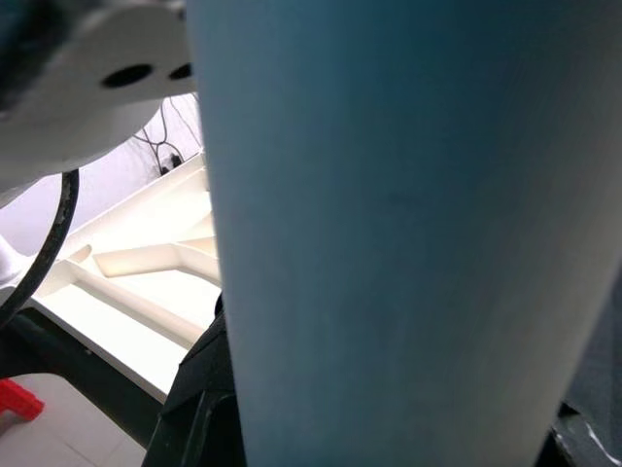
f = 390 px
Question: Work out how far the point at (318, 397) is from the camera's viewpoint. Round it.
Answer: approximately 6 centimetres

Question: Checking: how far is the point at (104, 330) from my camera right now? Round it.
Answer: approximately 40 centimetres

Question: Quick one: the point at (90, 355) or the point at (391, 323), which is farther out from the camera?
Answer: the point at (90, 355)

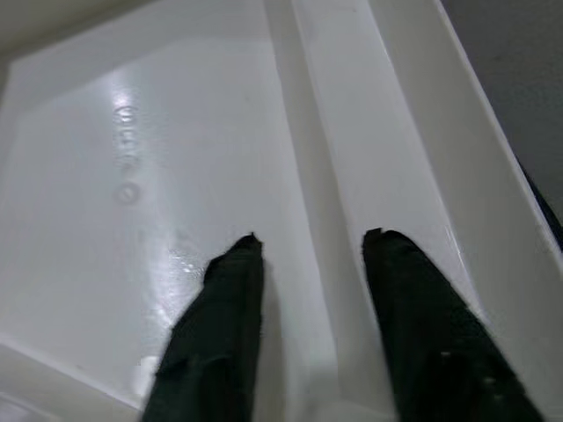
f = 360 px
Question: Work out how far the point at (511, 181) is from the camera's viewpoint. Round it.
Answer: approximately 10 centimetres

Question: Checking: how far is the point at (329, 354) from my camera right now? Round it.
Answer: approximately 10 centimetres

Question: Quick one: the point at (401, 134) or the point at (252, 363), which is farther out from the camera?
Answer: the point at (401, 134)

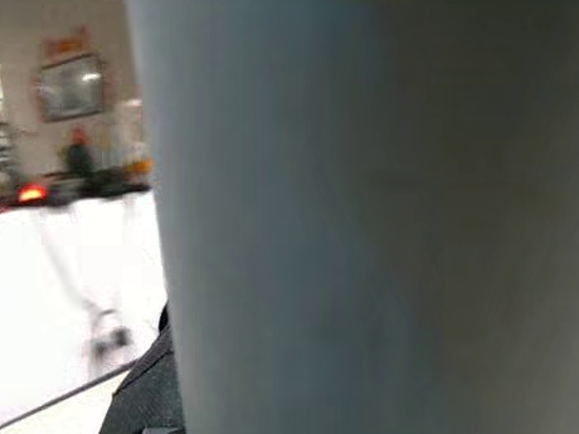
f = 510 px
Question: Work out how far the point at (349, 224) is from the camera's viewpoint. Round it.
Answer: approximately 4 centimetres

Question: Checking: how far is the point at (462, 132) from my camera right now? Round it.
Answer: approximately 4 centimetres

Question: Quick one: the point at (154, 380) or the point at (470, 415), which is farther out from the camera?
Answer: the point at (154, 380)

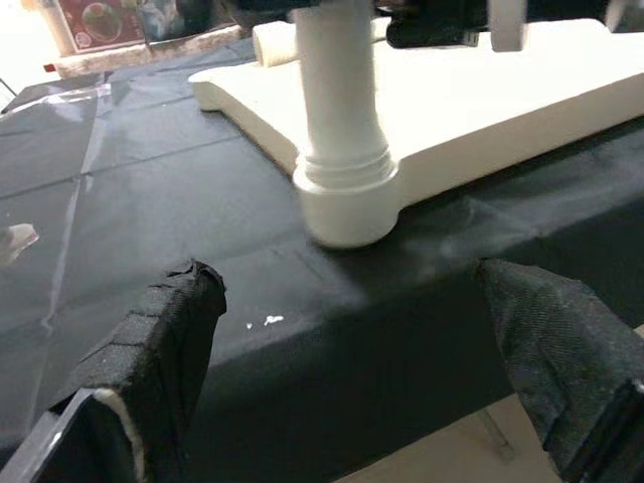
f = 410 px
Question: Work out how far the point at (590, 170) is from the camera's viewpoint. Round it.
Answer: approximately 25 centimetres

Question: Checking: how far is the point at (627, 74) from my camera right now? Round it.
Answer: approximately 25 centimetres

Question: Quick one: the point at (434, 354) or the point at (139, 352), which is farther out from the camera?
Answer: the point at (434, 354)

